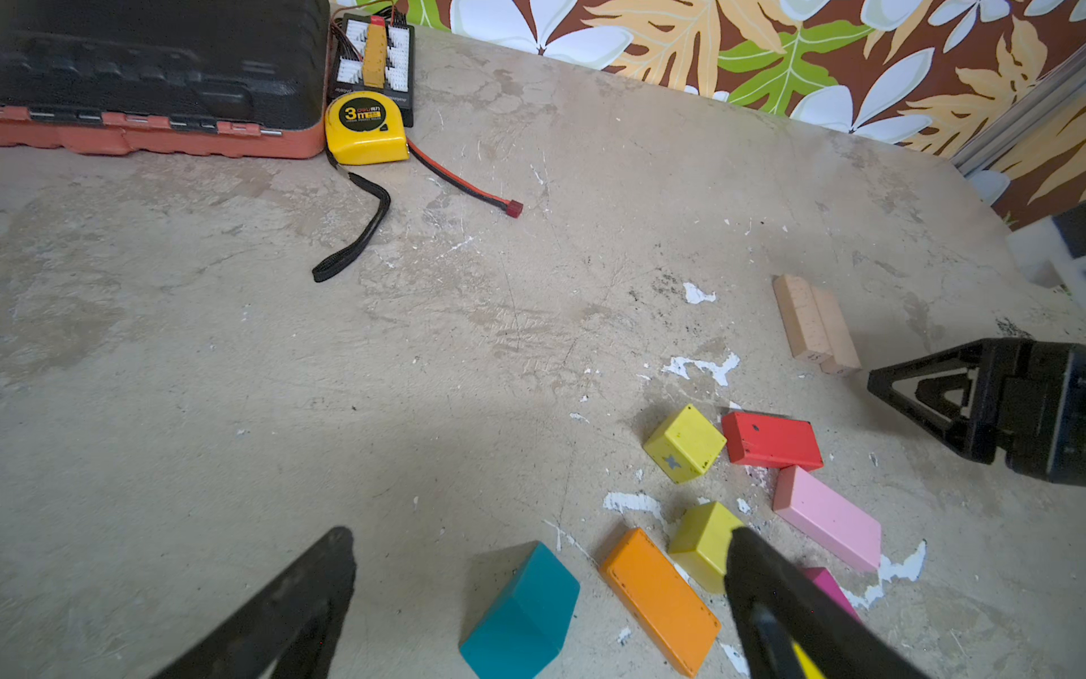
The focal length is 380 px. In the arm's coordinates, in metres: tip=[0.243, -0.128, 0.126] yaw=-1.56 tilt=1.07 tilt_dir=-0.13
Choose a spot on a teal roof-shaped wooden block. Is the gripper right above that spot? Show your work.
Teal roof-shaped wooden block: pixel (524, 611)
Where the gripper would land: (481, 581)
Offset right in the image ≈ 0.016 m
Offset up in the image ≈ -0.011 m
Image right, in the arm's axes = (cos(yaw), sin(yaw)) = (cos(-1.56), sin(-1.56)) = (0.011, -1.000)
Image up, in the arm's axes = (-sin(yaw), cos(yaw)) = (1.000, 0.011)
Move = offset right × image right + offset up × image up = 0.016 × (0.011, -1.000) + (-0.011) × (1.000, 0.011) = (-0.011, -0.016) m
New position = tip + move = (0.243, -0.128) + (-0.011, -0.016) = (0.232, -0.144) m
Distance to move = √((-0.011)² + (-0.016)²) = 0.019 m
Lined up (within 0.02 m)? 0.019 < 0.02, so yes
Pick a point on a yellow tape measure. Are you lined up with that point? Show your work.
Yellow tape measure: pixel (365, 126)
Where the gripper would land: (481, 581)
Offset right in the image ≈ -0.113 m
Offset up in the image ≈ 0.280 m
Image right, in the arm's axes = (cos(yaw), sin(yaw)) = (cos(-1.56), sin(-1.56)) = (0.011, -1.000)
Image up, in the arm's axes = (-sin(yaw), cos(yaw)) = (1.000, 0.011)
Move = offset right × image right + offset up × image up = -0.113 × (0.011, -1.000) + 0.280 × (1.000, 0.011) = (0.279, 0.116) m
New position = tip + move = (0.243, -0.128) + (0.279, 0.116) = (0.522, -0.012) m
Distance to move = √(0.279² + 0.116²) = 0.302 m
Lined up (within 0.02 m)? 0.302 ≥ 0.02, so no
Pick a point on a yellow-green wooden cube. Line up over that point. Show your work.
Yellow-green wooden cube: pixel (702, 544)
Where the gripper would land: (481, 581)
Offset right in the image ≈ 0.107 m
Offset up in the image ≈ 0.014 m
Image right, in the arm's axes = (cos(yaw), sin(yaw)) = (cos(-1.56), sin(-1.56)) = (0.011, -1.000)
Image up, in the arm's axes = (-sin(yaw), cos(yaw)) = (1.000, 0.011)
Move = offset right × image right + offset up × image up = 0.107 × (0.011, -1.000) + 0.014 × (1.000, 0.011) = (0.015, -0.107) m
New position = tip + move = (0.243, -0.128) + (0.015, -0.107) = (0.258, -0.235) m
Distance to move = √(0.015² + (-0.107)²) = 0.108 m
Lined up to begin with (within 0.02 m)? 0.108 ≥ 0.02, so no
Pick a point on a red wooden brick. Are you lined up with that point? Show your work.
Red wooden brick: pixel (771, 440)
Where the gripper would land: (481, 581)
Offset right in the image ≈ 0.185 m
Offset up in the image ≈ 0.074 m
Image right, in the arm's axes = (cos(yaw), sin(yaw)) = (cos(-1.56), sin(-1.56)) = (0.011, -1.000)
Image up, in the arm's axes = (-sin(yaw), cos(yaw)) = (1.000, 0.011)
Move = offset right × image right + offset up × image up = 0.185 × (0.011, -1.000) + 0.074 × (1.000, 0.011) = (0.076, -0.184) m
New position = tip + move = (0.243, -0.128) + (0.076, -0.184) = (0.319, -0.312) m
Distance to move = √(0.076² + (-0.184)²) = 0.199 m
Lined up (within 0.02 m)? 0.199 ≥ 0.02, so no
